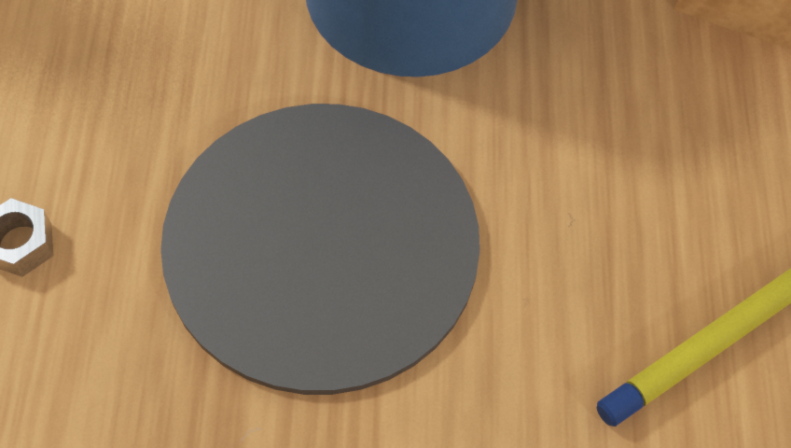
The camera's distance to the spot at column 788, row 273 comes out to 0.341 m.
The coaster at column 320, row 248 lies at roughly 0.345 m from the camera.
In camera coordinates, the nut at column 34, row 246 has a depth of 0.336 m.
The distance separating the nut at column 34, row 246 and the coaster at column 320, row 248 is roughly 0.085 m.
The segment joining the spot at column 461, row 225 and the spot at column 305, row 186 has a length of 0.051 m.
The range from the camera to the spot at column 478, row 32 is 0.367 m.
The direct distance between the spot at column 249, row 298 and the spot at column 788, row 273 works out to 0.163 m.
